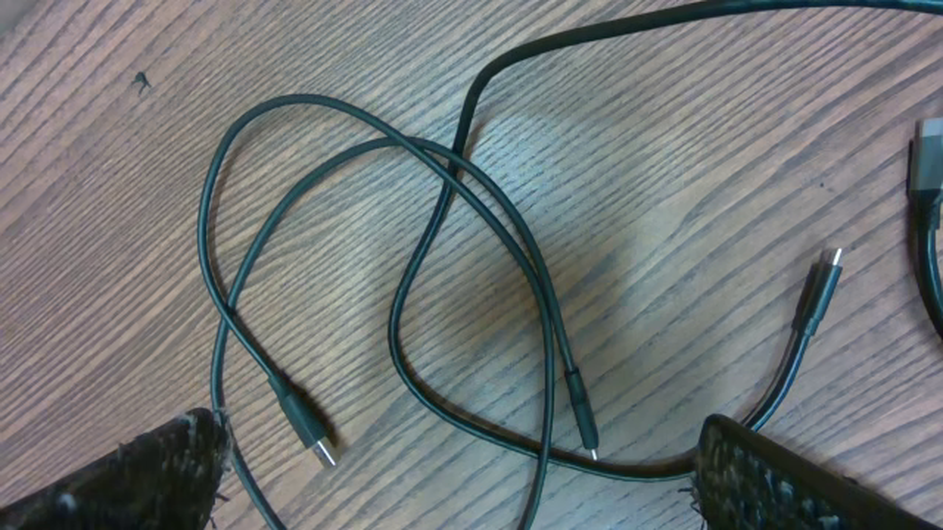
Question: How far must I translate sideways so my jaws align with the flat plug at [313, 443]? A rough figure will do. Don't use digits.
Answer: Seven centimetres left

Question: Which way must you shift to be aligned with the small plug at [591, 435]: left or right?
Answer: Right

Question: How much should the hand move up or down, in its own frame, to line up with the flat plug at [313, 443]? A rough figure will do. Don't use digits.
Answer: Nine centimetres down

